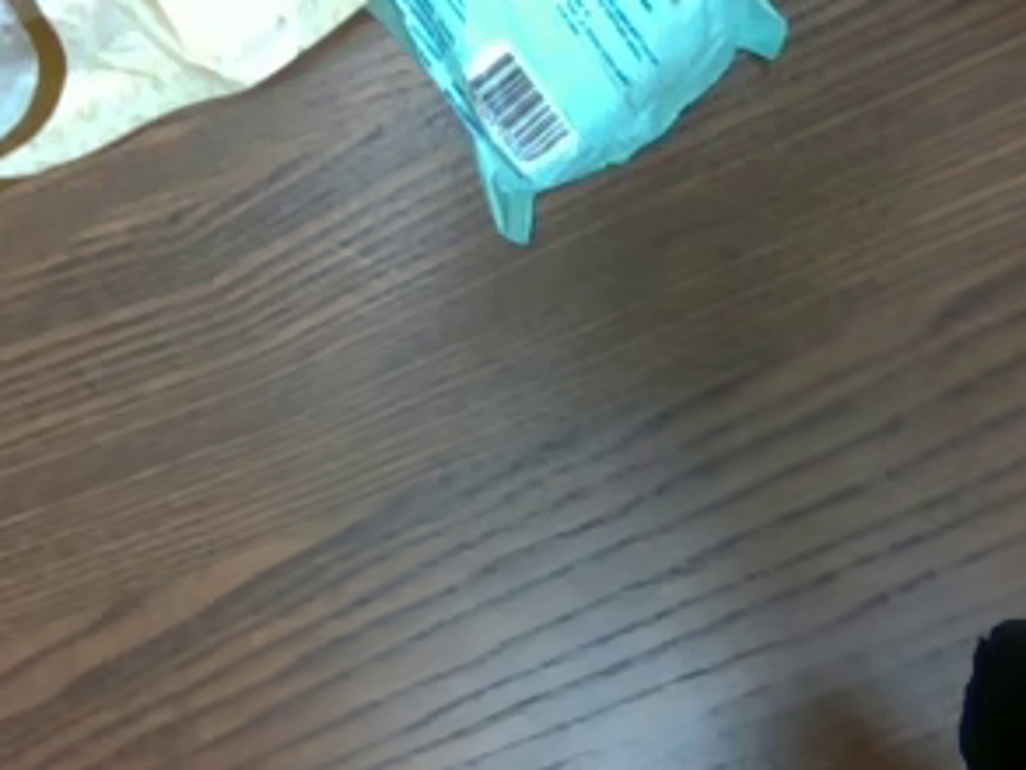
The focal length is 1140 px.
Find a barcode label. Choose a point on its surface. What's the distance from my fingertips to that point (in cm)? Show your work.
Where the fingertips would meet: at (425, 674), depth: about 9.5 cm
Barcode label: at (520, 110), depth: about 25.9 cm
Forward = object depth - fingertip depth = 25.9 - 9.5 = 16.4 cm
Right of the fingertips: about 2.1 cm
Down from the fingertips: about -6.8 cm
Total distance = sqrt(forward^2 + right^2 + down^2) = sqrt(16.4^2 + 2.1^2 + (-6.8)^2) = 17.9 cm
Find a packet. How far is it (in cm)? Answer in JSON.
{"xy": [572, 15], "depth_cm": 25.1}
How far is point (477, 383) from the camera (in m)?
0.29
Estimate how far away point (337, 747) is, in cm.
31.4
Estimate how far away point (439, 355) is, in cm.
29.2
